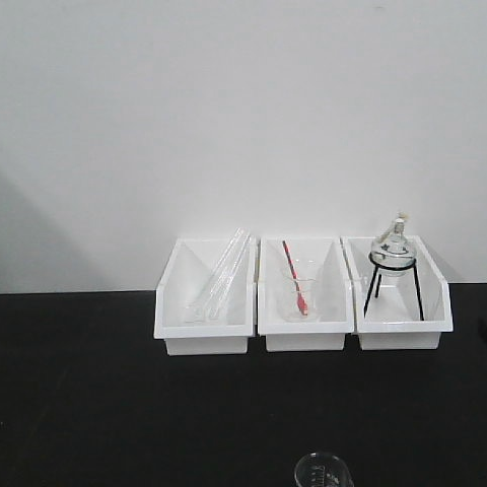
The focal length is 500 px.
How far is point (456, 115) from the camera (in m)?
0.90
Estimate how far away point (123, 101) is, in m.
0.87
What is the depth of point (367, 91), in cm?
87.4
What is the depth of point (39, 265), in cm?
98.6
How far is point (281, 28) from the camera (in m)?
0.83
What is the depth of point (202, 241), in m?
0.96
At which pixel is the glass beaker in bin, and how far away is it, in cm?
(299, 294), 92.3 cm
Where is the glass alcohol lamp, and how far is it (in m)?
(390, 260), 0.861 m
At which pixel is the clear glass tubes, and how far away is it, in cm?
(225, 275), 96.6 cm
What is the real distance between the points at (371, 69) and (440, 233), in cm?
34.7
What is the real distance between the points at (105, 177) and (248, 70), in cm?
32.9
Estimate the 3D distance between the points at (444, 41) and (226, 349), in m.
0.64
